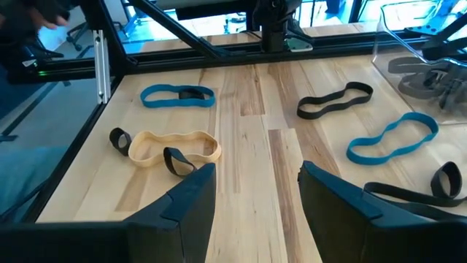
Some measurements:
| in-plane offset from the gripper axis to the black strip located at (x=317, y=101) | Right by 13 centimetres, down by 4 centimetres. |
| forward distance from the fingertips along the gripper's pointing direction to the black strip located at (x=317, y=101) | 32 centimetres. |
